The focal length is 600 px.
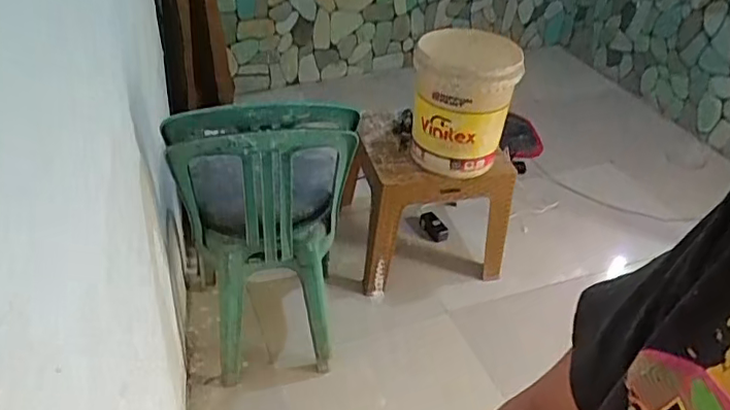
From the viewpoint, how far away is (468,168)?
183.1 centimetres

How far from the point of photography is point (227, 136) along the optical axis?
116.2cm

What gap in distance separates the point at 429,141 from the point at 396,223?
0.906 feet

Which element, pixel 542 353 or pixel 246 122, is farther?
pixel 542 353

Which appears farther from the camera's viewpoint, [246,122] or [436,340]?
[436,340]

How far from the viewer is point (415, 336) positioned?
6.295 feet

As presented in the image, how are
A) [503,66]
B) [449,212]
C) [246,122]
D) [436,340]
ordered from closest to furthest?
[246,122] → [503,66] → [436,340] → [449,212]

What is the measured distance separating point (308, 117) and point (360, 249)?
4.069 feet

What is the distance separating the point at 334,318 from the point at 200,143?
31.19 inches

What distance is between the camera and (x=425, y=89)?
1762 millimetres

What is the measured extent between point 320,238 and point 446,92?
53.1cm

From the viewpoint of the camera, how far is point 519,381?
1.995 meters

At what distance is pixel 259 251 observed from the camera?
1.507 meters

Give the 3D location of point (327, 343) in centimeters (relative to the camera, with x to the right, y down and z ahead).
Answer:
(-11.2, 41.3, 177.5)

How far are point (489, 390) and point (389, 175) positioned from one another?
0.791 meters

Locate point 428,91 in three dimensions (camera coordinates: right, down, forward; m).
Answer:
(0.189, -0.339, 1.774)

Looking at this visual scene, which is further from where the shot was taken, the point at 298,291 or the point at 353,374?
the point at 298,291

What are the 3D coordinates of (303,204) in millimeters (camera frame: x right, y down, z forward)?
(-154, -1, 1496)

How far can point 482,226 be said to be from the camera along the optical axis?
2.356m

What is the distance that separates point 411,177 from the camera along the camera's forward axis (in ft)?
5.887

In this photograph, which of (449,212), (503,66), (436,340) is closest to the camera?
(503,66)

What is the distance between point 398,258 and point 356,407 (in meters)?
0.544

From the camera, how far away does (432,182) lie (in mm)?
1828
